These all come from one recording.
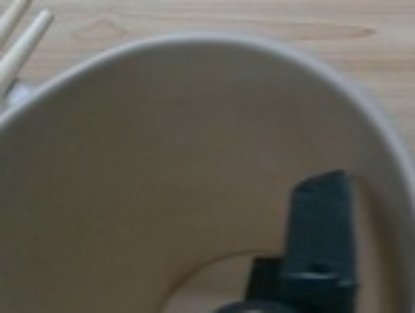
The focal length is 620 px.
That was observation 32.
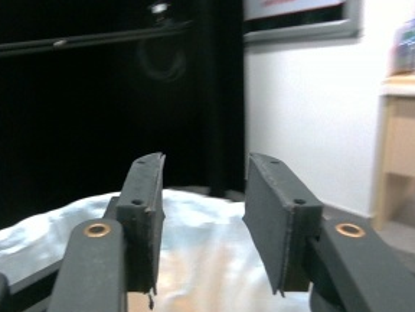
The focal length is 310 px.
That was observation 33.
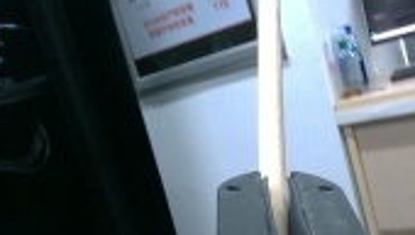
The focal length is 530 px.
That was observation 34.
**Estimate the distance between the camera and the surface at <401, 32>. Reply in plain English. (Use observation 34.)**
The estimated depth of the surface at <401, 32> from the camera is 178.5 centimeters.

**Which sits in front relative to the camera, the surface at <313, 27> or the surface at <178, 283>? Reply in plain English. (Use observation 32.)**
The surface at <313, 27> and the surface at <178, 283> differ in depth, and the closer of them is the surface at <178, 283>.

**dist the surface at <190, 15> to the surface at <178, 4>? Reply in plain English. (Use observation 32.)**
The distance from the surface at <190, 15> to the surface at <178, 4> is 0.9 centimeters.

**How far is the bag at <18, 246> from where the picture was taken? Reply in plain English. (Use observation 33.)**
The distance from the camera to the bag at <18, 246> is 23.4 centimeters.

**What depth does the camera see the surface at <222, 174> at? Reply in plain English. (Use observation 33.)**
Along the camera's viewing axis, the surface at <222, 174> is 181.7 centimeters out.

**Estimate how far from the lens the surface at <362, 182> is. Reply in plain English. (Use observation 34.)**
The surface at <362, 182> has a depth from the camera of 158.5 centimeters.

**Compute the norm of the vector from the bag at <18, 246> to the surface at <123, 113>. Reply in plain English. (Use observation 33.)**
Taking depth into account, the bag at <18, 246> and the surface at <123, 113> are 128.7 centimeters apart.

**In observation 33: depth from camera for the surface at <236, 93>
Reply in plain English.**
The surface at <236, 93> appears at a camera distance of 160.5 centimeters.

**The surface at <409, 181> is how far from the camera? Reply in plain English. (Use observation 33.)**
The camera sees the surface at <409, 181> at a depth of 178.9 centimeters.

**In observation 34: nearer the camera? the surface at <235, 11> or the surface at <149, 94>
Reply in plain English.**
Between the surface at <235, 11> and the surface at <149, 94>, the one that comes first in depth is the surface at <235, 11>.

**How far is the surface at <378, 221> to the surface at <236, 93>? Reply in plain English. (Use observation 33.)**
Straight-line distance, the surface at <378, 221> to the surface at <236, 93>: 93.3 centimeters.

